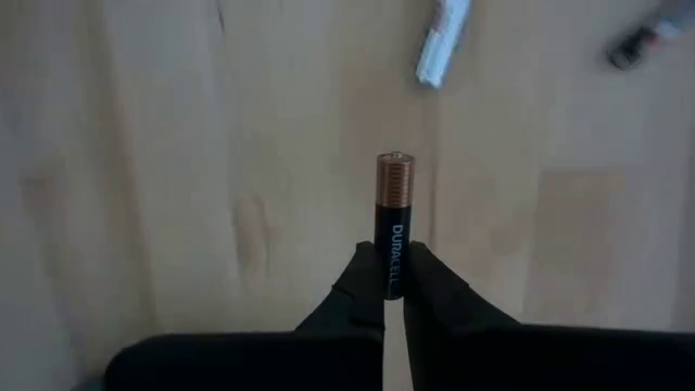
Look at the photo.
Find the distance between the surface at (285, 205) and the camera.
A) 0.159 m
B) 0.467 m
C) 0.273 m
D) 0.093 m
A)

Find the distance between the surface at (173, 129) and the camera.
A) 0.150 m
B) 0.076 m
A)

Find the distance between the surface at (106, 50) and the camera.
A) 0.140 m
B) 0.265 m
A)

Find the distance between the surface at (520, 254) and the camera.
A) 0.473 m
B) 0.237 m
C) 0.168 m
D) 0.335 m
C)

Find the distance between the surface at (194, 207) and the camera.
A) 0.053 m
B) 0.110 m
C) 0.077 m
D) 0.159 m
D)

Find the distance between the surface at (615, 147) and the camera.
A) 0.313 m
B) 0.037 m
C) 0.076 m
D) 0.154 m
D)

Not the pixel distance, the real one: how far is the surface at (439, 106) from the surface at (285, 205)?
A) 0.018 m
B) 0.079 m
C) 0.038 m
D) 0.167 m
B)

